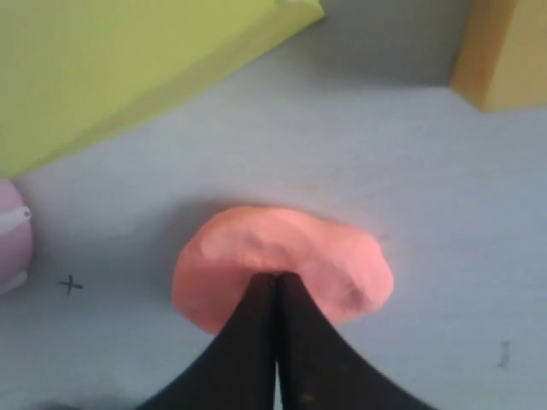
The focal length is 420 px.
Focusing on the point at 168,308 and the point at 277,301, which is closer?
the point at 277,301

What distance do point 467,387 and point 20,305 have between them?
0.550 ft

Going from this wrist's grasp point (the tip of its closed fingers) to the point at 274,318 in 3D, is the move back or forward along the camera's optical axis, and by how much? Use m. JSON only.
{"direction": "back", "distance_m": 0.023}

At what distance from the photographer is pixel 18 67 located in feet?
0.226

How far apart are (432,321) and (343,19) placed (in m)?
0.097

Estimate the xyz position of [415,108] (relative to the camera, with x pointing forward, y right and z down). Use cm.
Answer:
(11.8, 4.0, -2.2)

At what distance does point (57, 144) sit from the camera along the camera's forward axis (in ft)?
0.240

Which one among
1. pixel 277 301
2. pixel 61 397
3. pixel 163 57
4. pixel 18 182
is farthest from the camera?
pixel 61 397

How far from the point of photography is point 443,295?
0.436 feet

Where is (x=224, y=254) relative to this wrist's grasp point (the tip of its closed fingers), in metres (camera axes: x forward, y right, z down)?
(0.006, -0.016, -0.014)

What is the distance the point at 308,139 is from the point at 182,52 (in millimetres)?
66

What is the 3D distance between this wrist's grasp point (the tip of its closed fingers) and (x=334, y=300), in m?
0.018

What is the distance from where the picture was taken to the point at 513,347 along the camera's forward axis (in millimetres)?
134

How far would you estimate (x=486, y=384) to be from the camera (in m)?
0.139

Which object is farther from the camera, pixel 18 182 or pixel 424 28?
pixel 18 182

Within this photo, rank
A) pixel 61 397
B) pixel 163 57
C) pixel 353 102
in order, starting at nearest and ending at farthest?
pixel 163 57, pixel 353 102, pixel 61 397

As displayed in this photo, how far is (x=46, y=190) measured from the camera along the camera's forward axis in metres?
0.149

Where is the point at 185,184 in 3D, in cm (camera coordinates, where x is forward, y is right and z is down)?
(13.9, -2.8, -0.1)

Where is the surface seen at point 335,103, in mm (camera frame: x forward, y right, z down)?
(122, 18, -24)

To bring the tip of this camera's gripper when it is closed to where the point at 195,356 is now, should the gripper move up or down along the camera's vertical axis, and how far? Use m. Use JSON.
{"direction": "down", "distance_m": 0.030}

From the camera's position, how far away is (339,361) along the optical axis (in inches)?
2.93

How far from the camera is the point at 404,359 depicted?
142 millimetres

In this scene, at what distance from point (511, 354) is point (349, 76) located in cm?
10.1

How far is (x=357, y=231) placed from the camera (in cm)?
12.8

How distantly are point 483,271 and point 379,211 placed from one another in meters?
0.036

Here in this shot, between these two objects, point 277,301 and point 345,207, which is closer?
point 277,301
